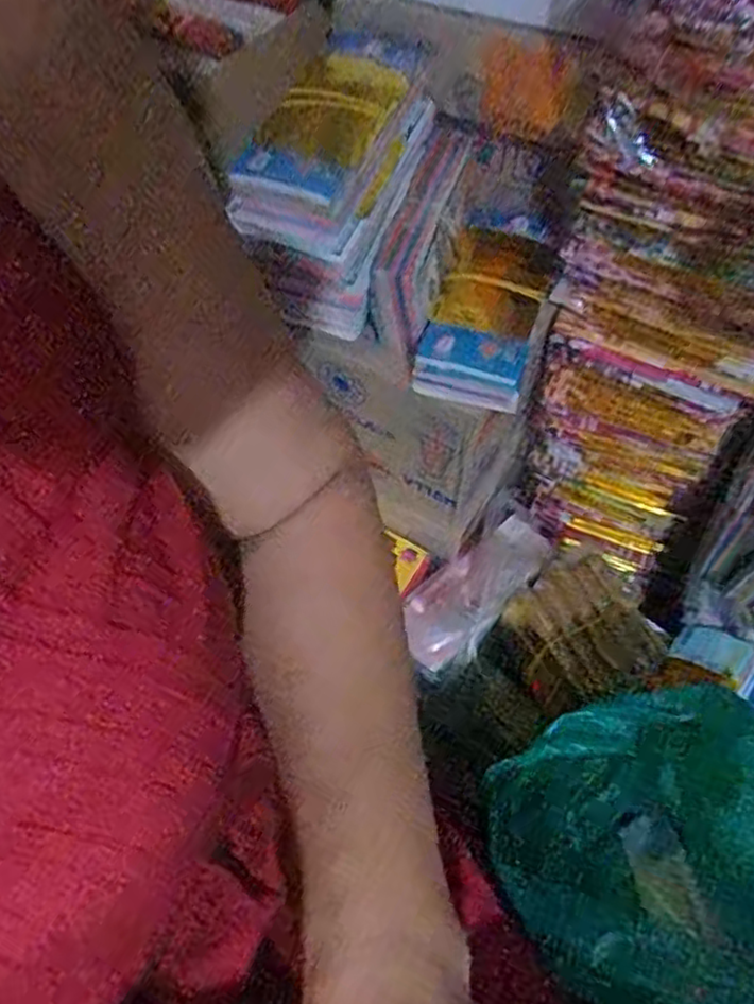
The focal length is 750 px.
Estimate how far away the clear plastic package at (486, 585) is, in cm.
59.1
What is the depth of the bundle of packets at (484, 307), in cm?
49.0
